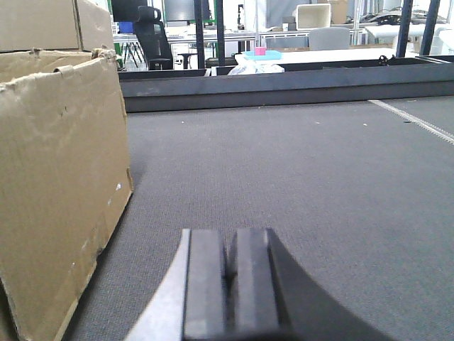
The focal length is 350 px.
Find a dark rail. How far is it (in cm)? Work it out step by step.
Position in the image: (284, 82)
Endpoints: (287, 72), (288, 103)
Span in the image = sqrt((288 - 287)^2 + (103 - 72)^2) = 31 px
Real span ≈ 8.4 cm
Distance from the camera = focal length * real span / span in the image = 350 * 8.4 / 31 = 94.8 cm
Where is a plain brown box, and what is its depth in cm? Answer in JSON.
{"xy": [57, 185], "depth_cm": 27.6}
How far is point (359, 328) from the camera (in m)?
0.066
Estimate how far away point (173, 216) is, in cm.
44.2
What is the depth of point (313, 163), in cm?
57.1
